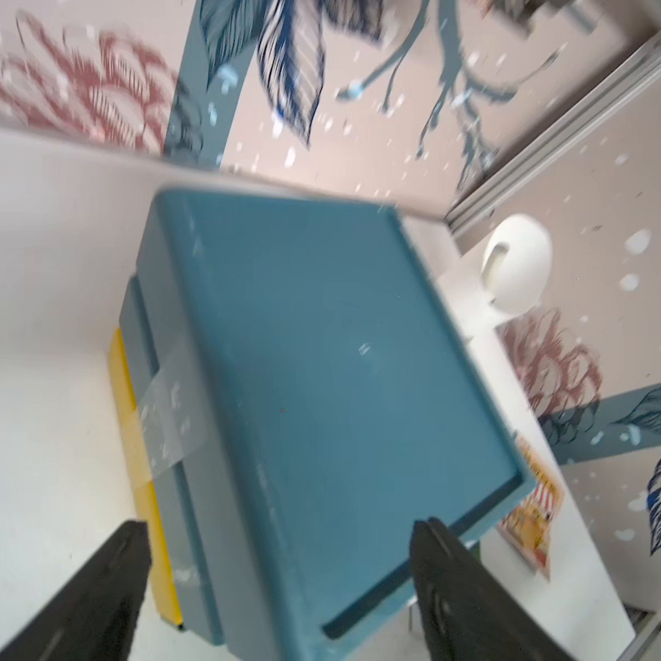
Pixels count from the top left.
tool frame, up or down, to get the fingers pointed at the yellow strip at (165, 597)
down

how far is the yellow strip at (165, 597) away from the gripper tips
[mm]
approximately 229 millimeters

